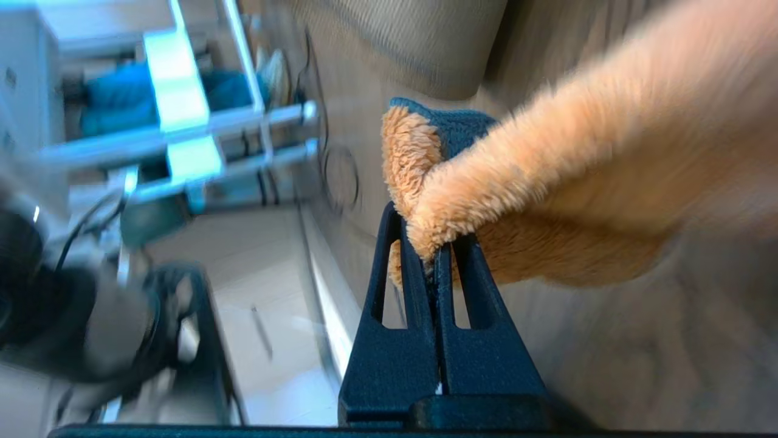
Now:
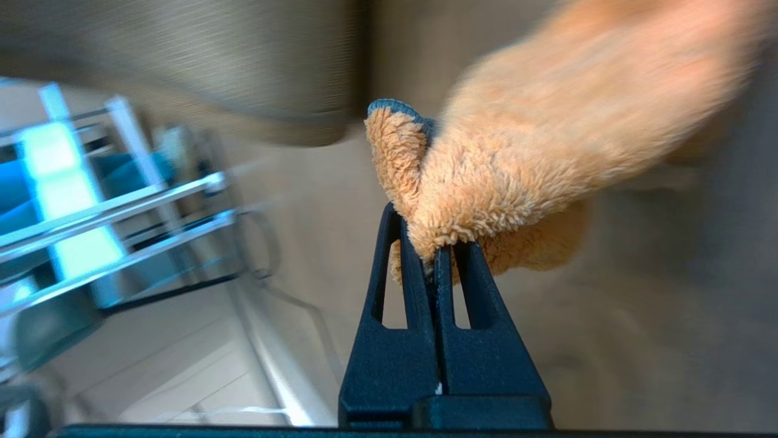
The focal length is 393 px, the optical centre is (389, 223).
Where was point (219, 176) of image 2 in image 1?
[311, 105]
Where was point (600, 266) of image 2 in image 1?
[712, 268]
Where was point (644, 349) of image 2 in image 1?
[734, 349]
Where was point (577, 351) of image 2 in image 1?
[660, 337]
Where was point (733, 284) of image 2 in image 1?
out of view
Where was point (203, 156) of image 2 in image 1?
[301, 83]
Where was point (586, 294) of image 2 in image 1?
[687, 289]
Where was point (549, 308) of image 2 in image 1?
[642, 294]
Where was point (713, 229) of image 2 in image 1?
out of view
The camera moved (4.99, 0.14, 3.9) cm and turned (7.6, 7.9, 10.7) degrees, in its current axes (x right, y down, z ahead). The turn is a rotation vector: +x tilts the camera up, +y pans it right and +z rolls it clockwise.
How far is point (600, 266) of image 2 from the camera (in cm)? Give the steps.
In image 1: (712, 268)
Lens distortion: small
With the camera's turn undone = (712, 268) rotated by (-7.6, -7.9, -10.7) degrees = (641, 263)
Parallax in x = 641 - 600 = 41 px
Pixels from centre = 641 - 389 = 252 px
Depth = (focal length × move right - pixels from centre × move ahead) / parallax = (393 × 4.99 - 252 × 3.9) / 41 = (1961.07 - 982.8) / 41 = 978.27 / 41 = 23.9 cm
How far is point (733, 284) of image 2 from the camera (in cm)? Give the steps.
In image 1: out of view, so can't triangulate
Depth ≈ 17.5 cm
